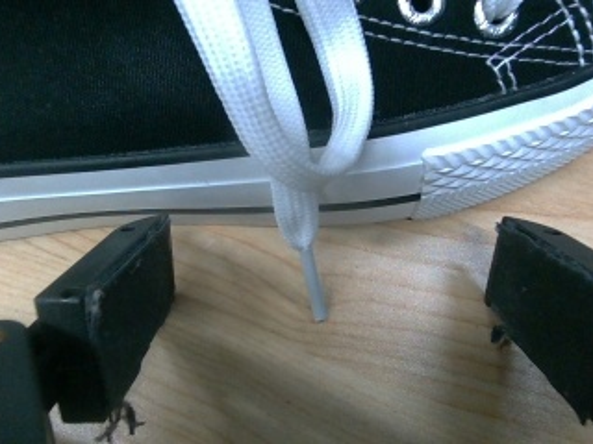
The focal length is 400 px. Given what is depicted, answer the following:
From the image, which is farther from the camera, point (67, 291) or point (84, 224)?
point (84, 224)

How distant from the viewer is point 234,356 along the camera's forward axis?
9.6 centimetres

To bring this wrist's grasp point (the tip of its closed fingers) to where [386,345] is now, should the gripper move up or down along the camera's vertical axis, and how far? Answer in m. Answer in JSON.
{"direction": "down", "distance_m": 0.023}

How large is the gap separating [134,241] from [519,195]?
0.343ft

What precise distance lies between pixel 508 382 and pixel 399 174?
55 mm

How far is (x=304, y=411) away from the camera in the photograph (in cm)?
9.1

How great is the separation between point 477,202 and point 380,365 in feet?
0.162

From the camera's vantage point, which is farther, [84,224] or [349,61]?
[84,224]

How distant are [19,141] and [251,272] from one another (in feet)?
0.194

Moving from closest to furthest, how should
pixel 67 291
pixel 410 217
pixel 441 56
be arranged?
pixel 67 291 → pixel 441 56 → pixel 410 217

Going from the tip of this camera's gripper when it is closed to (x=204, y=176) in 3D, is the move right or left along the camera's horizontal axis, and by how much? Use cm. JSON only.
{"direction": "left", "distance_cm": 2.7}

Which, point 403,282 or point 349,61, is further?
point 403,282

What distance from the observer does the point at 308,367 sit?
0.095 m

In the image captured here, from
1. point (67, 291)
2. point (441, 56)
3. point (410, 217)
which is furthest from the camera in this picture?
point (410, 217)

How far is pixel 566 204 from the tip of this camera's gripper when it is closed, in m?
0.071

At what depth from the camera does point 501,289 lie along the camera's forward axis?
3.36 inches

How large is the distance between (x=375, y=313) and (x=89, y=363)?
6.5 cm

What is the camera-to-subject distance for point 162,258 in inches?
3.26

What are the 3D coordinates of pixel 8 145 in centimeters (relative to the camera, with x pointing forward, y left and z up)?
(8.0, 5.8, 1.6)

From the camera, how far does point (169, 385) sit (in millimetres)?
93

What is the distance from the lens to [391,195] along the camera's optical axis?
0.309ft

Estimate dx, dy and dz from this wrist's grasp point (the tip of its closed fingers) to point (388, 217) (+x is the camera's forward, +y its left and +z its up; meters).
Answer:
(-0.008, -0.017, 0.008)

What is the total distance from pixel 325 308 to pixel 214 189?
1.55 inches

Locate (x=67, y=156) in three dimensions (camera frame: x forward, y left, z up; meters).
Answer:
(0.082, 0.047, 0.014)

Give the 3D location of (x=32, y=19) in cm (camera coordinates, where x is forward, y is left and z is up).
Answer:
(7.3, 4.9, 3.7)

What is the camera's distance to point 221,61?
5.7cm

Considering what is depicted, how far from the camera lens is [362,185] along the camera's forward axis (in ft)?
0.295
